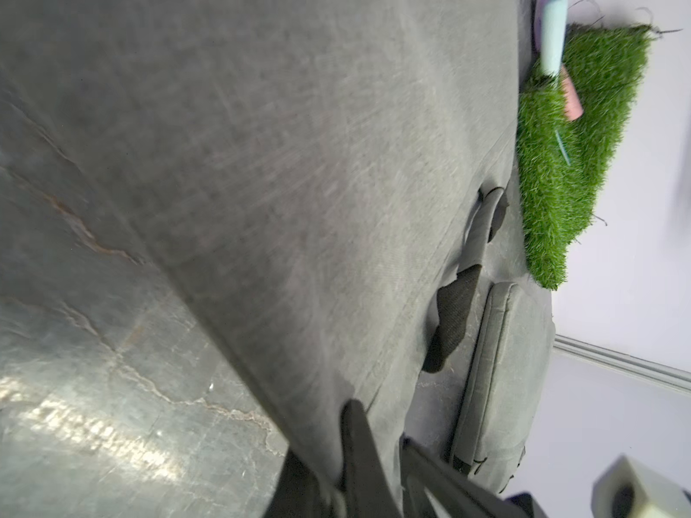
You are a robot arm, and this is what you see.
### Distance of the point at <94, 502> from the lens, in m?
~0.124 meters

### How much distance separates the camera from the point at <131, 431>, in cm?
~13.1 centimeters

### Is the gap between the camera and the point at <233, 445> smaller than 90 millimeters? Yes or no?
No

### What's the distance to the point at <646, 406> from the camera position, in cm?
~75.1 centimeters

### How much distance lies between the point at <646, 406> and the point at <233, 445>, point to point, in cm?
~98.8 centimeters

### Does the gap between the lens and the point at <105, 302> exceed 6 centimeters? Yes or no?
Yes

